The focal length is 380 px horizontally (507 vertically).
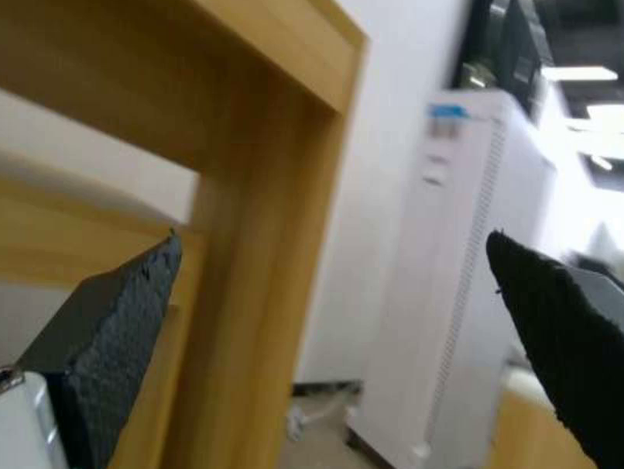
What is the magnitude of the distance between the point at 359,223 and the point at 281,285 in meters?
1.15

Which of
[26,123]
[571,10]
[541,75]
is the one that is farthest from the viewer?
[571,10]

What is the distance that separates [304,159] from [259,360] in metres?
0.25

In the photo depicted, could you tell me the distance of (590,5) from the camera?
3.80 metres

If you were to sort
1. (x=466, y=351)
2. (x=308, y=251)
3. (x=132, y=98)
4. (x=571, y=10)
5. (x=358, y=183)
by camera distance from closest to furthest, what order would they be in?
(x=308, y=251) < (x=132, y=98) < (x=466, y=351) < (x=358, y=183) < (x=571, y=10)

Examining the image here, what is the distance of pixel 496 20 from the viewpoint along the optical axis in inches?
88.76

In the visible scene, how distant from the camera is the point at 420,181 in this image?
1.30m

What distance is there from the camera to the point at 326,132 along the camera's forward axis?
0.56 m

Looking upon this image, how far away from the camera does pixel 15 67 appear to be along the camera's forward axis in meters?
0.57

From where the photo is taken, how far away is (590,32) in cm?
412.8

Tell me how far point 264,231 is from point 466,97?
90.0cm

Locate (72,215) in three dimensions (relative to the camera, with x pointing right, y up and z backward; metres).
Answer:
(-0.305, 0.018, -0.469)

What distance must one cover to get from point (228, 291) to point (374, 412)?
0.82 meters

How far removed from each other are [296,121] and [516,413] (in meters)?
0.76

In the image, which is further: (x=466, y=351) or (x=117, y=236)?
(x=466, y=351)

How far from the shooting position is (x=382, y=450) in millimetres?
1245

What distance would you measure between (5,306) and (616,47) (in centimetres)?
551.4

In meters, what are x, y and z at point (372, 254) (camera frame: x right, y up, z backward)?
(0.289, -0.073, -1.792)

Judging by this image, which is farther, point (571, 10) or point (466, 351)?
point (571, 10)

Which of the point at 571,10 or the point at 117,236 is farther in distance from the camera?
the point at 571,10

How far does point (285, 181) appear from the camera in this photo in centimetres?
60.2

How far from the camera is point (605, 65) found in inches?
176.06

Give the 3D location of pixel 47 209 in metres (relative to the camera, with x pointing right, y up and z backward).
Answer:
(-0.323, 0.023, -0.450)
